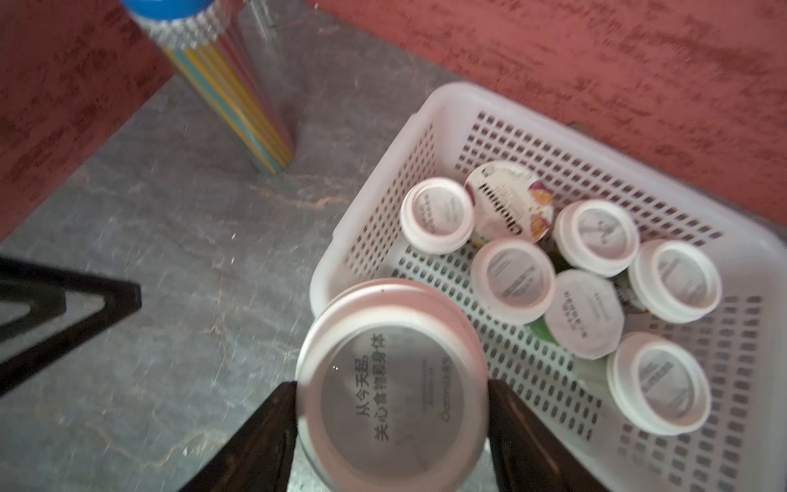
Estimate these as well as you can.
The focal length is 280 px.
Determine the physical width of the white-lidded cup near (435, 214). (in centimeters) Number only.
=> 7.0
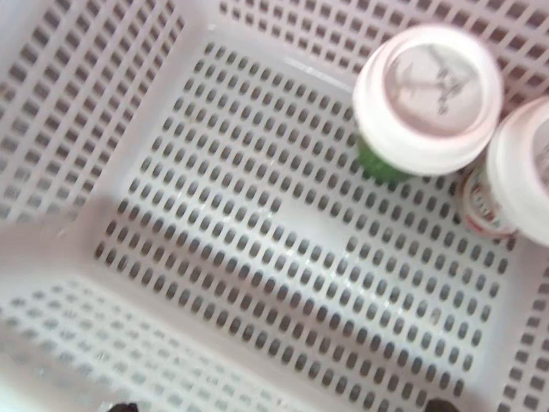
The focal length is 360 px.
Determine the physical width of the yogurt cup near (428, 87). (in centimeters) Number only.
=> 7.1
